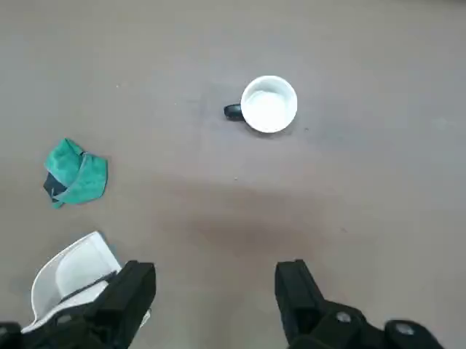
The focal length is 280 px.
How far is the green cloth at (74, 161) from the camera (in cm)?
57.3
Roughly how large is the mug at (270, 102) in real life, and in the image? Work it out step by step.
Actual size ≈ 9.8 cm
Endpoints: (248, 124), (289, 84)
Size in the image = √((289 − 248)² + (124 − 84)²) = 57 px
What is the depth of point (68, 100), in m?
0.557
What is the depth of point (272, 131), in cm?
48.5
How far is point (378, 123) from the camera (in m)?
0.563
